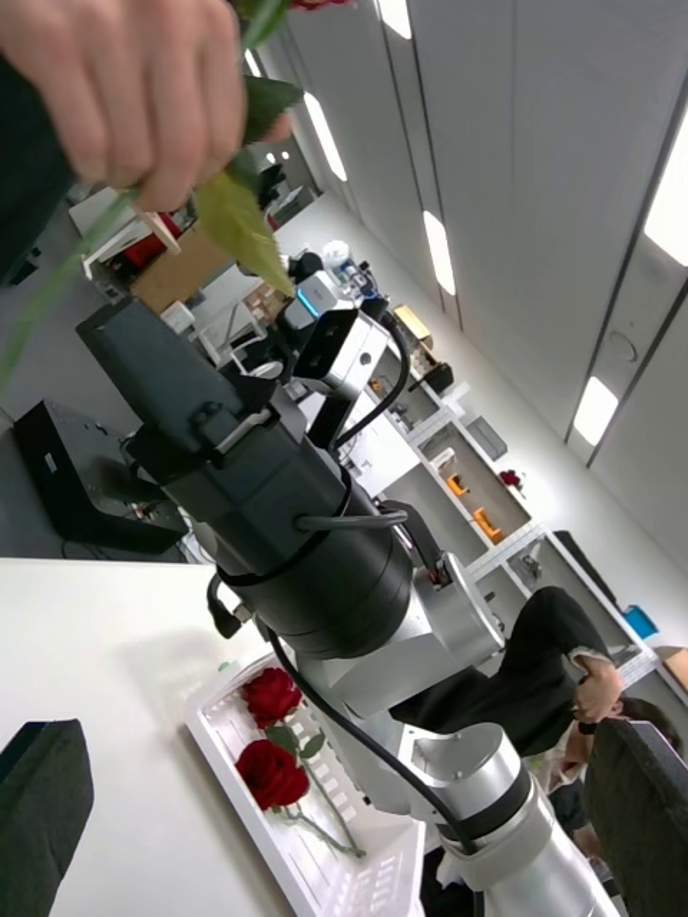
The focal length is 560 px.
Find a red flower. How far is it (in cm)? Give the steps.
Pixel: (268, 775)
Opposite edges: (254, 743), (291, 804)
Apparent size = √((291 − 254)² + (804 − 743)²) = 71 px
Physical size ≈ 8.7 cm
Distance from the camera = focal length × physical size ÷ apparent size = 560 × 8.7 ÷ 71 = 68.6 cm
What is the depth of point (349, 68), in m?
4.21
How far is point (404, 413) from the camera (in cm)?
544.6
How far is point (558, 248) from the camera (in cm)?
343.6
